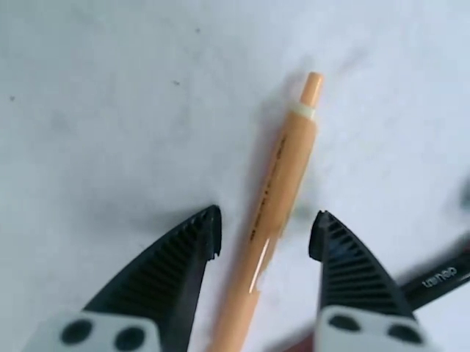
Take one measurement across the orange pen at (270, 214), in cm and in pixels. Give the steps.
Actual size ≈ 1.6 cm
Edges: (254, 209), (288, 221)
Size in pixels = √((288 - 254)² + (221 - 209)²) = 36 px
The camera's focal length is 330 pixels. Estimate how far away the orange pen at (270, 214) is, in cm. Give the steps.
Distance from the camera = focal length · actual size / size in pixels = 330 · 1.6 / 36 = 14.7 cm
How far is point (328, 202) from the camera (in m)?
0.157
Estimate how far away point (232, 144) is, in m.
0.143
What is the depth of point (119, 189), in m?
0.144
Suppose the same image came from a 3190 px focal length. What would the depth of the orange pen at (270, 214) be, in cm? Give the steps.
Distance from the camera = focal length · actual size / size in pixels = 3190 · 1.6 / 36 = 141.8 cm
